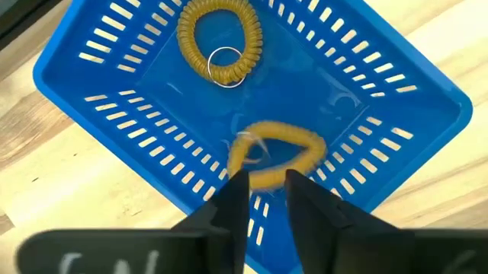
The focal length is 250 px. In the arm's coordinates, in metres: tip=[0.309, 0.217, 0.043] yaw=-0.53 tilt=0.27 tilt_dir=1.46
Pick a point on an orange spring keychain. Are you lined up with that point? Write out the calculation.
Orange spring keychain: pixel (278, 152)
Where the gripper would land: (270, 160)
Error right in the image ≈ 0.005 m
Error up in the image ≈ 0.005 m
Image right, in the arm's axes = (cos(yaw), sin(yaw)) = (cos(-0.53), sin(-0.53)) = (0.863, -0.506)
Image up, in the arm's axes = (-sin(yaw), cos(yaw)) = (0.506, 0.863)
Move = error right · image right + error up · image up = 0.005 · (0.863, -0.506) + 0.005 · (0.506, 0.863) = (0.007, 0.002) m
Target = tip + move = (0.309, 0.217) + (0.007, 0.002) = (0.316, 0.219) m
Distance to move = √(0.007² + 0.002²) = 0.007 m
Lined up (within 0.02 m)? 0.007 < 0.02, so yes
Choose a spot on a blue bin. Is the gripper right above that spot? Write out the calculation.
Blue bin: pixel (99, 91)
Where the gripper would land: (270, 160)
Error right in the image ≈ -0.090 m
Error up in the image ≈ 0.042 m
Image right, in the arm's axes = (cos(yaw), sin(yaw)) = (cos(-0.53), sin(-0.53)) = (0.863, -0.506)
Image up, in the arm's axes = (-sin(yaw), cos(yaw)) = (0.506, 0.863)
Move = error right · image right + error up · image up = -0.090 · (0.863, -0.506) + 0.042 · (0.506, 0.863) = (-0.056, 0.082) m
Target = tip + move = (0.309, 0.217) + (-0.056, 0.082) = (0.253, 0.299) m
Distance to move = √((-0.056)² + 0.082²) = 0.099 m
Lined up (within 0.02 m)? 0.099 ≥ 0.02, so no
